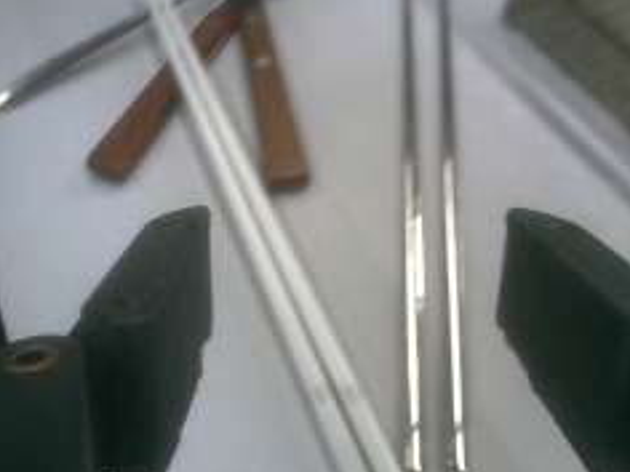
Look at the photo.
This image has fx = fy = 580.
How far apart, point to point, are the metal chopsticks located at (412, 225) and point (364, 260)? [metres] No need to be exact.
0.02
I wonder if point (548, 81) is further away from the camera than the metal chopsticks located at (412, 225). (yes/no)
yes
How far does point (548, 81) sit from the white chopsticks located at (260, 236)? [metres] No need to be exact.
0.14
